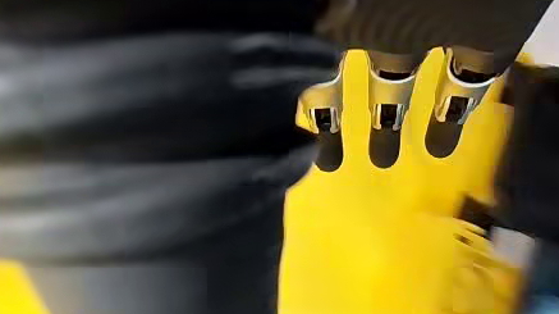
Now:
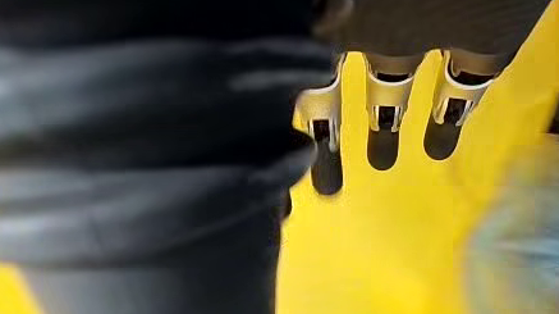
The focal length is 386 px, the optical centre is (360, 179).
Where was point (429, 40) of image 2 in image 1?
on the gripper
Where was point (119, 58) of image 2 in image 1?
on the gripper
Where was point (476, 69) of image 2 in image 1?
on the gripper
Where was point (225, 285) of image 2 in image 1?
on the gripper
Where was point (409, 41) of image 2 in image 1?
on the gripper
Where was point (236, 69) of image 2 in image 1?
on the gripper
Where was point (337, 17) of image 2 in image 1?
on the gripper
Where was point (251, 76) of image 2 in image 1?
on the gripper
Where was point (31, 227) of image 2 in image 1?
on the gripper
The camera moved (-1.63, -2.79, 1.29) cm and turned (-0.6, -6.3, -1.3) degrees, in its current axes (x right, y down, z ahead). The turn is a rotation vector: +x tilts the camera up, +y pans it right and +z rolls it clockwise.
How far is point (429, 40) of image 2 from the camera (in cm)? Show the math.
In image 1: it moves with the camera, so can't triangulate
Depth: about 8.0 cm
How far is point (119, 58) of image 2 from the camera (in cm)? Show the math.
In image 1: it moves with the camera, so can't triangulate
Depth: about 4.1 cm
